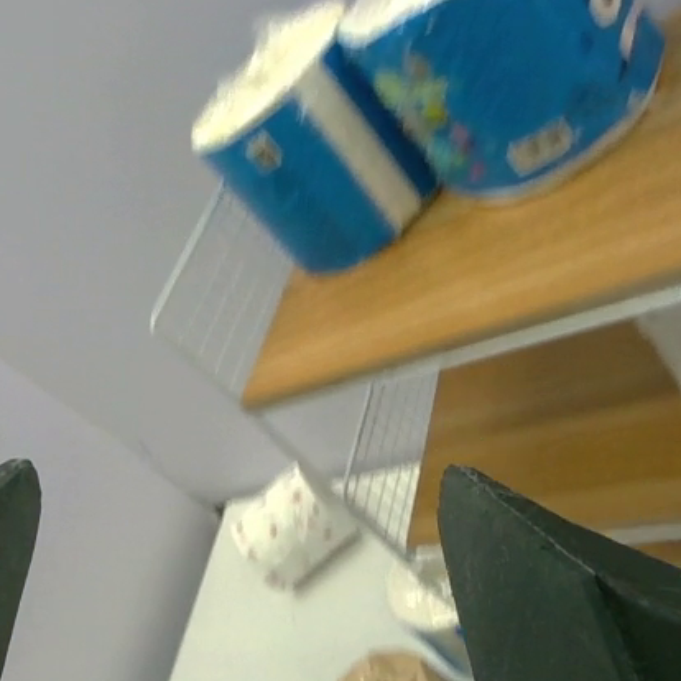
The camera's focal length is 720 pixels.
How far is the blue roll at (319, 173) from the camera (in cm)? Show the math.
Physical size ≈ 12.5 cm
Edge pixels: (254, 52), (366, 259)
Size in pixels = sqrt((366 - 254)^2 + (259 - 52)^2) = 235 px
Distance from the camera = focal length * physical size / size in pixels = 720 * 12.5 / 235 = 38.3 cm
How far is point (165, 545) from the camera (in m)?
1.060
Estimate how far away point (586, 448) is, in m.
0.425
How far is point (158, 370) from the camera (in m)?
0.880
